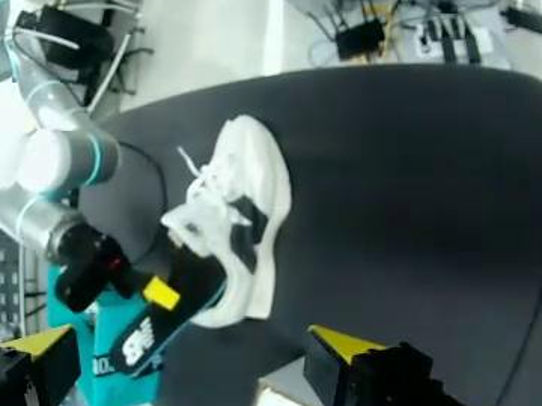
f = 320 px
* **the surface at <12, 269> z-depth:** 6.9 feet
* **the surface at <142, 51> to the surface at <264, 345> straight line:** 8.5 feet
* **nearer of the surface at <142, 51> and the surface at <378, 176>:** the surface at <378, 176>
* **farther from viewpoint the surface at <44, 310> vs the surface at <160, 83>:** the surface at <44, 310>
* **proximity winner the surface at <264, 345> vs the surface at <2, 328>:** the surface at <264, 345>
